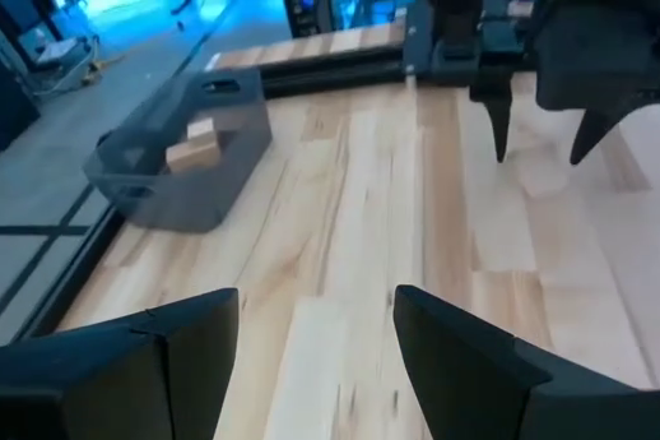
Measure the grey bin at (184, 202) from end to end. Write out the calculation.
Real size ~ 21.4 cm
Opposite edges: (126, 218), (260, 83)
Apparent size = sqrt((260 - 126)**2 + (218 - 83)**2) = 190 px
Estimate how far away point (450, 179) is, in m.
0.386
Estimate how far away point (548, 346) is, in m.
0.261
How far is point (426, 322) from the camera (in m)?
0.085
